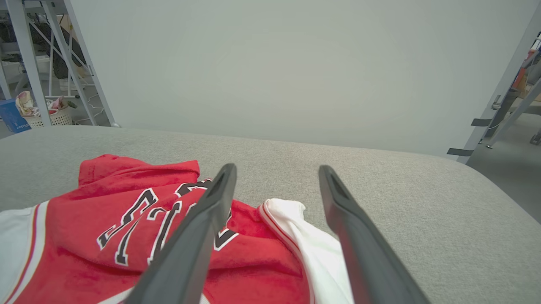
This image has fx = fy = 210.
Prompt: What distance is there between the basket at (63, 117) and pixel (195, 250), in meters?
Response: 1.747 m.

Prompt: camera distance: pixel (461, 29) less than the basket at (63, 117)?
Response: Yes.

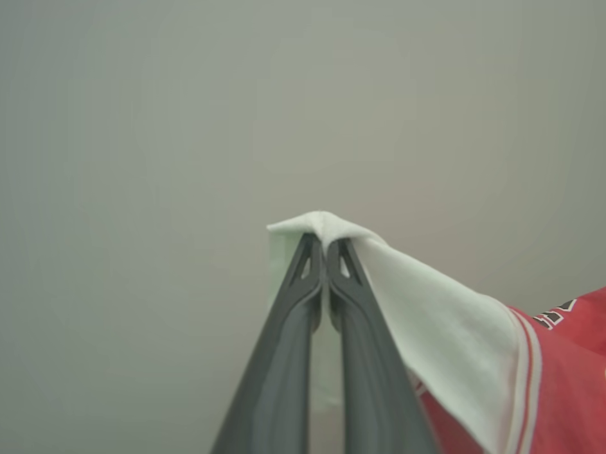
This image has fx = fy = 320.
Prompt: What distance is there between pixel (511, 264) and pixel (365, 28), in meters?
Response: 0.366 m.

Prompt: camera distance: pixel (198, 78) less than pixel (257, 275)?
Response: Yes.

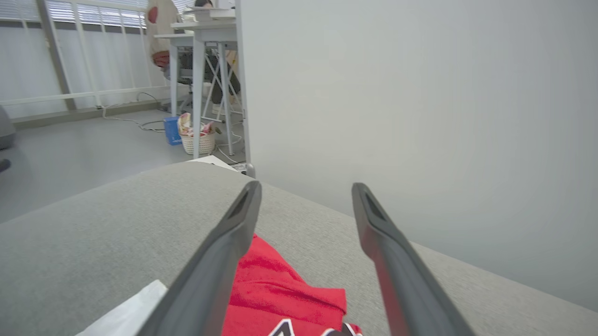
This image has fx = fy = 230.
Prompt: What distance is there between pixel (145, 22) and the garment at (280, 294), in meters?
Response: 3.075 m.

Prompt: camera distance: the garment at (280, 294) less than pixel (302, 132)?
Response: Yes.

